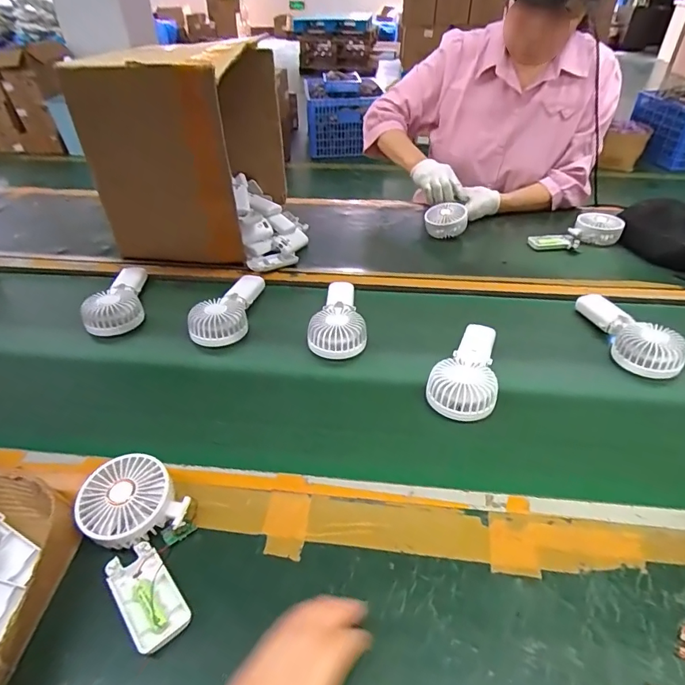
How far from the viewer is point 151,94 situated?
29.15 inches

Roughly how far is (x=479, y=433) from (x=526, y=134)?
76.0 cm

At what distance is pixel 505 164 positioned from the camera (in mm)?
1051

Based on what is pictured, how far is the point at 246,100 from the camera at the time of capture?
3.143 feet

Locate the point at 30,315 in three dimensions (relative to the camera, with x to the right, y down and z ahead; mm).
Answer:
(-592, -51, 861)

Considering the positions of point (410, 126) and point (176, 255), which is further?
point (410, 126)

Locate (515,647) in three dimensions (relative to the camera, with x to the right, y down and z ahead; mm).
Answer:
(144, 254, 378)

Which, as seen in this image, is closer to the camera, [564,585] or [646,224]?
[564,585]

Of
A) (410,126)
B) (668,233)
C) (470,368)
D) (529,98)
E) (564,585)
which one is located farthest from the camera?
(410,126)

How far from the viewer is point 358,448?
604 millimetres

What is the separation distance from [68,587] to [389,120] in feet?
3.548

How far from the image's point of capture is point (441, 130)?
1.112 m

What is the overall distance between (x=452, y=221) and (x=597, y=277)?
0.964ft

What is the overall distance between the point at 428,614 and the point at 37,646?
1.107ft

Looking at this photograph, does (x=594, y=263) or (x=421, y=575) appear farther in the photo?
(x=594, y=263)

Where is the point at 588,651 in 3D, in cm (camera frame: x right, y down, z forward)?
(20.3, 25.5, 37.5)

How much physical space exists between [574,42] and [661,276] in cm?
53.0

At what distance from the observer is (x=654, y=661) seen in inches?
14.56

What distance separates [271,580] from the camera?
42.6cm

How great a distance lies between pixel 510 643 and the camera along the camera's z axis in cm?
38.1

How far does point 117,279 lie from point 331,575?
610mm

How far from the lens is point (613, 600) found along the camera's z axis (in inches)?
15.96

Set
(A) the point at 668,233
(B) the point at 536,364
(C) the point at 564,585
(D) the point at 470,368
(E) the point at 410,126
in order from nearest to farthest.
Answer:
(C) the point at 564,585 < (D) the point at 470,368 < (B) the point at 536,364 < (A) the point at 668,233 < (E) the point at 410,126
